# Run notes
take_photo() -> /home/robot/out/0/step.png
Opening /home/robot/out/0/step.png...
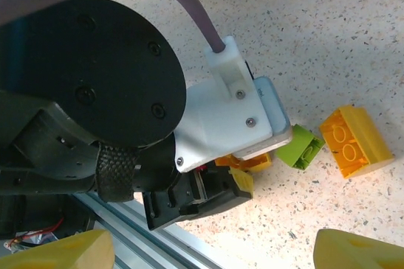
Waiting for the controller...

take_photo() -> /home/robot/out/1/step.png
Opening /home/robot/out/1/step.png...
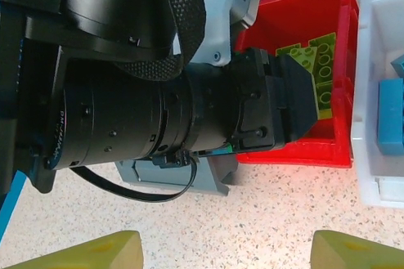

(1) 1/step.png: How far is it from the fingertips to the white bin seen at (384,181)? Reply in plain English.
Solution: My estimate: 7.9 inches.
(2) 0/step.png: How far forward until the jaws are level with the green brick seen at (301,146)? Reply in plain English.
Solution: Looks like 5.3 inches.
